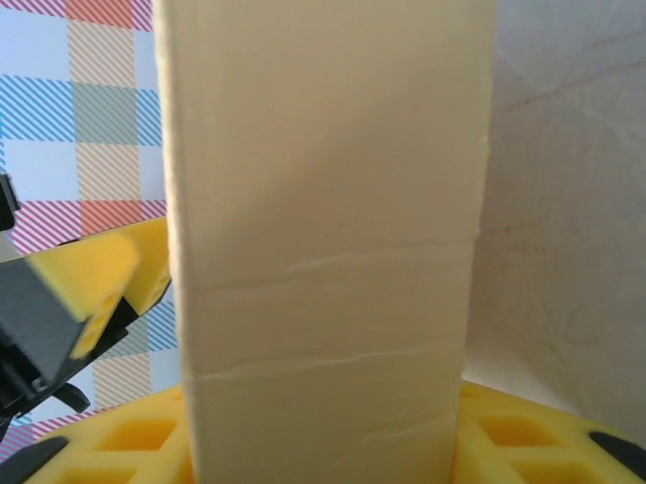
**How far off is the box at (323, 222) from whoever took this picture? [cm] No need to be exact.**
It's about 6 cm away.

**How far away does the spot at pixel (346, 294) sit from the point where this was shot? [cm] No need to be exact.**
About 6 cm.

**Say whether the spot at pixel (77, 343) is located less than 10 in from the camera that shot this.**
Yes.

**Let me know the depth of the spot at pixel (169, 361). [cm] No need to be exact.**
70 cm, roughly.

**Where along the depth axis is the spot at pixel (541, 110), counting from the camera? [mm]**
That's 94 mm.

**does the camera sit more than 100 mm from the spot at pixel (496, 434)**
No.

